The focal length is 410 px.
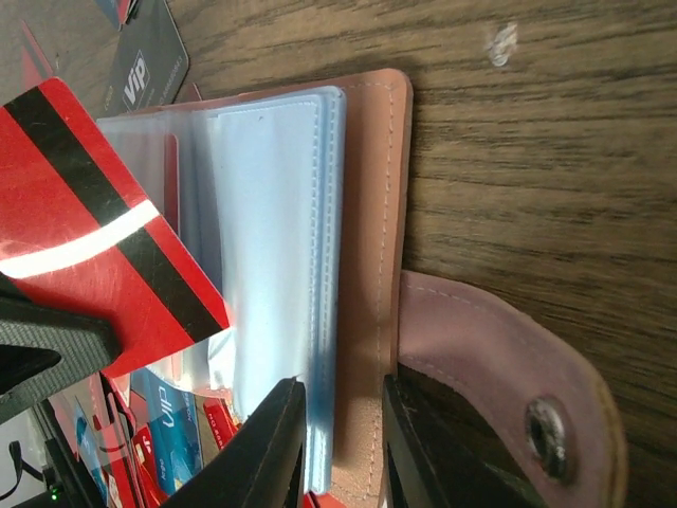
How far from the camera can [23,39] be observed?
12.47 inches

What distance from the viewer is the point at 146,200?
0.116m

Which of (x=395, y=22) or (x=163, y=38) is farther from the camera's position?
(x=163, y=38)

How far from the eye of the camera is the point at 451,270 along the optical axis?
83 millimetres

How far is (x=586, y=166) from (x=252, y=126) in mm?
74

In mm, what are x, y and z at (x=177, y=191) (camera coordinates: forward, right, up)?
(135, -52, 21)

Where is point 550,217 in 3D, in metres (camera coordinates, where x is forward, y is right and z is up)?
(0.068, 0.036, 0.006)

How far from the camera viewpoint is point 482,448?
8.3 centimetres

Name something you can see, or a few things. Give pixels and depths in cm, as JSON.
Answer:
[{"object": "pinkish-tan cover", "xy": [383, 212], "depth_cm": 8.7}, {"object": "dark grey card", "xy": [143, 58], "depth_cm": 16.9}, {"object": "held card", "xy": [95, 243], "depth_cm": 12.1}]

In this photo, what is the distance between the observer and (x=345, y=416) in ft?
0.331

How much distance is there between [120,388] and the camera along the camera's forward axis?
257 millimetres

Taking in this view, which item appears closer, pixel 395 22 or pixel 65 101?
pixel 395 22

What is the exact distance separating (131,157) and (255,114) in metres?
0.071

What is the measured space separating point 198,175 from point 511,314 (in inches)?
3.90

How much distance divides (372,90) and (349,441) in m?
0.082

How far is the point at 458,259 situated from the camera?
0.266ft

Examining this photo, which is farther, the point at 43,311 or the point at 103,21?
the point at 103,21

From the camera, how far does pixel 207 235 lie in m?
0.130
